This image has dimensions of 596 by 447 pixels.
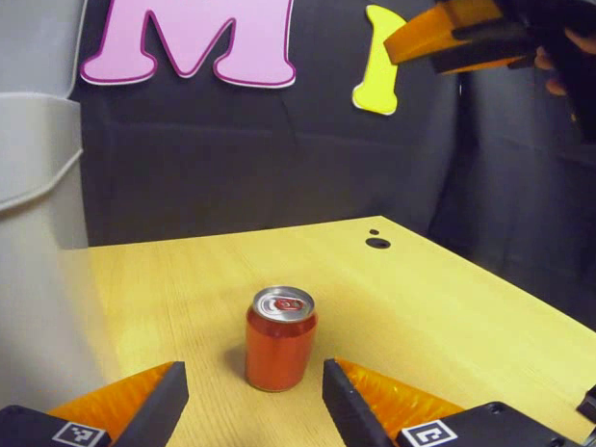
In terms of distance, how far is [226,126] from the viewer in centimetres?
49.2

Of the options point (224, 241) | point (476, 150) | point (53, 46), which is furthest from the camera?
point (476, 150)

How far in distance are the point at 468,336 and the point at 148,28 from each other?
70.4 cm

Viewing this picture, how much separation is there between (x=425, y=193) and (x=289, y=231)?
18.15 inches

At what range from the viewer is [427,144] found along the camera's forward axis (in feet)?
2.538

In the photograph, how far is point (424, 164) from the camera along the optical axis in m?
0.807

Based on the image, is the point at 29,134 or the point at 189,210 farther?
the point at 189,210

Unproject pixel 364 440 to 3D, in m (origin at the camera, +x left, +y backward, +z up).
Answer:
(-0.026, -0.079, -0.084)

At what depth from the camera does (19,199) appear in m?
0.077

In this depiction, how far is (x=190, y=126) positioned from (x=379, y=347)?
47.0cm

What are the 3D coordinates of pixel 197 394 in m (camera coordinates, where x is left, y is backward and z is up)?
(0.095, -0.254, -0.197)

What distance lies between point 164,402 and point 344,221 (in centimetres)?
70.2

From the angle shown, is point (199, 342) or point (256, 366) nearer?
point (256, 366)

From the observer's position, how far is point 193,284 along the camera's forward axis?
448mm

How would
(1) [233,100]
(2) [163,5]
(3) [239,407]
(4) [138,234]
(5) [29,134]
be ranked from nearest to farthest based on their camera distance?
(5) [29,134], (3) [239,407], (2) [163,5], (1) [233,100], (4) [138,234]

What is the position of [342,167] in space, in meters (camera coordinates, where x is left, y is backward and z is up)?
(-0.100, -0.669, 0.141)

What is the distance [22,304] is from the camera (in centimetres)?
8.5

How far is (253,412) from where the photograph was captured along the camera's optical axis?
244mm

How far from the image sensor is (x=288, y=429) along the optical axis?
230 millimetres

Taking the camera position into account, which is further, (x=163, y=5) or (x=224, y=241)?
(x=224, y=241)

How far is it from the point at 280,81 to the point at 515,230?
779 mm

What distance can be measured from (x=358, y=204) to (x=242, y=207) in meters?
0.304

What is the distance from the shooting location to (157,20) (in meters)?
0.328
